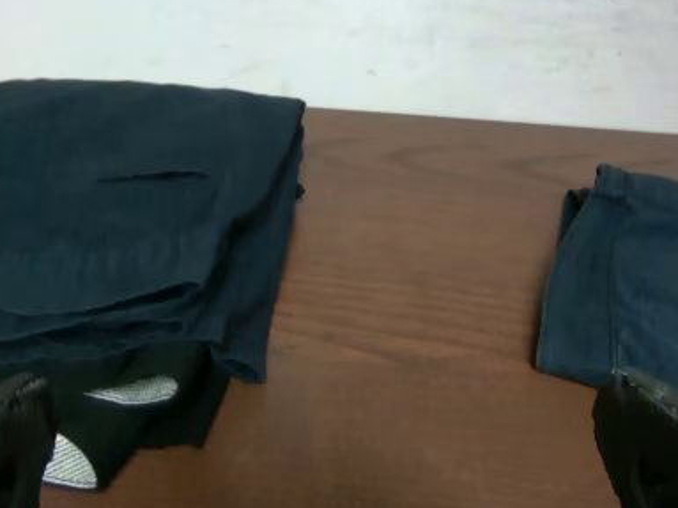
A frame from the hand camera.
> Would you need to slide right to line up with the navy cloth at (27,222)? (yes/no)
No.
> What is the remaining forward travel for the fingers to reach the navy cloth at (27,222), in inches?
8.1
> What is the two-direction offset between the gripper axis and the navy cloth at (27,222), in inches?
left: 6.5, down: 3.1
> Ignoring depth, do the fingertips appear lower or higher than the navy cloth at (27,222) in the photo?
Lower.
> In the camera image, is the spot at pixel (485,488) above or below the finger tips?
Below.
